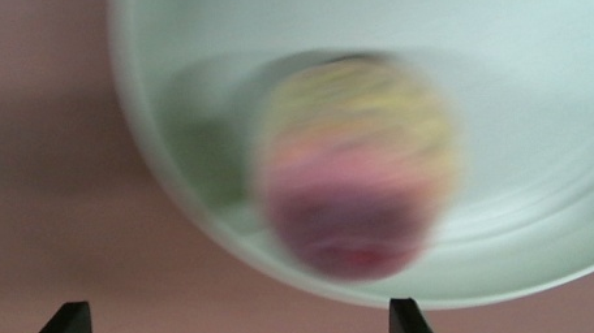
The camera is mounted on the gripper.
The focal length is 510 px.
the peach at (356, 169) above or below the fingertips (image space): above
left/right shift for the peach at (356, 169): 3.7 centimetres to the right
